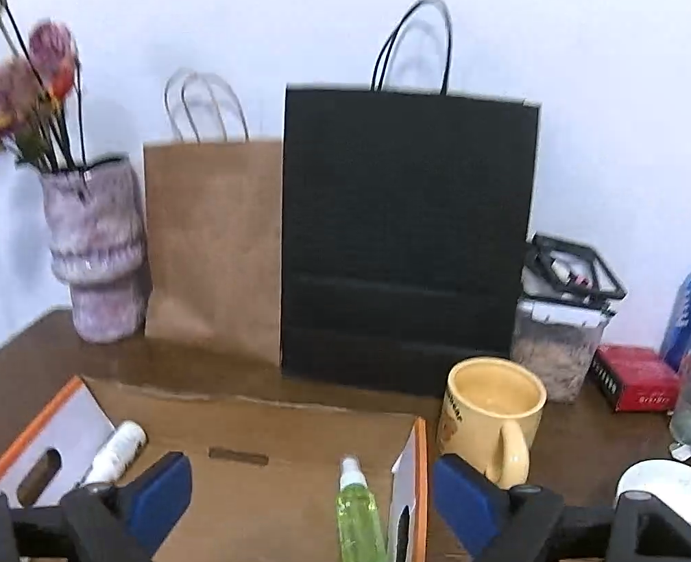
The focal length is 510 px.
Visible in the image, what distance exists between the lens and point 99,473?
0.392m

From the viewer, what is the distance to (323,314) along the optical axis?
1.853ft

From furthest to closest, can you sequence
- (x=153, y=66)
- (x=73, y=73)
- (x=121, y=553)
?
(x=153, y=66) > (x=73, y=73) > (x=121, y=553)

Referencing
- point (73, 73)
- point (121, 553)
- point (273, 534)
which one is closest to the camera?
point (121, 553)

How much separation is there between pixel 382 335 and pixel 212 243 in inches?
9.22

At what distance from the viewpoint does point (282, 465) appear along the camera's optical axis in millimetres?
450

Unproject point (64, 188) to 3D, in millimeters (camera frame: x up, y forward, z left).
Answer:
(123, 555, 342)

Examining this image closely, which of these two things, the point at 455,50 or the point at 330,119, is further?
the point at 455,50

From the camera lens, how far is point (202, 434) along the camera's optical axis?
0.457 meters

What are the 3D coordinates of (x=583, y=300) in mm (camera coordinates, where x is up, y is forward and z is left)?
(-15, 507, -256)

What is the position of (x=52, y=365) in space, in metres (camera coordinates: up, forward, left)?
(-0.104, 0.590, 0.388)

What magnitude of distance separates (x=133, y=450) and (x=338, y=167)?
342mm

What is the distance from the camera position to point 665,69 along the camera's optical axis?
479 millimetres

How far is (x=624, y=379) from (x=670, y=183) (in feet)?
0.810

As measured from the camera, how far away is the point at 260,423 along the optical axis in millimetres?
443

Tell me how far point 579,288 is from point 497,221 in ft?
0.383

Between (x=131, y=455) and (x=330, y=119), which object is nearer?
(x=131, y=455)

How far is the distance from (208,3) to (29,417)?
1.787 feet

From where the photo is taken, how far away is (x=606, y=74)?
502 millimetres

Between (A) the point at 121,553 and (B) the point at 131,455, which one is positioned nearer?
(A) the point at 121,553

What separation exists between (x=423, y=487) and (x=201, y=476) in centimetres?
21.2

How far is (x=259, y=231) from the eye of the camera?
1.930 feet

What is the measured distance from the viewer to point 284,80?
22.96 inches
